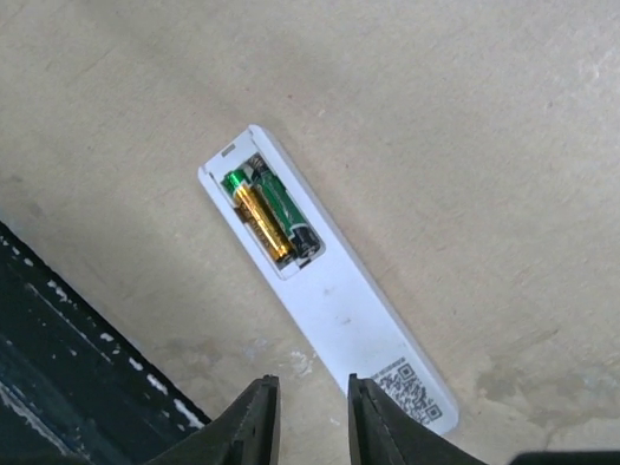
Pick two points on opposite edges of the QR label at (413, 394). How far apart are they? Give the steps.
True size ~ 2.9 cm
Endpoints: (386, 367), (437, 418)
Size in the image = sqrt((437 - 386)**2 + (418 - 367)**2) = 72 px
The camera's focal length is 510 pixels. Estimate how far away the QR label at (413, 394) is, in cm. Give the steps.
Depth = focal length * true size / size in the image = 510 * 2.9 / 72 = 20.5 cm
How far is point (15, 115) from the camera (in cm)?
25.8
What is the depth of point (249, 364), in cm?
24.3
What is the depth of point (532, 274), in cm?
21.1
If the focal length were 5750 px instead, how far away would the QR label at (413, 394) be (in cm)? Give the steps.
Depth = focal length * true size / size in the image = 5750 * 2.9 / 72 = 231.6 cm
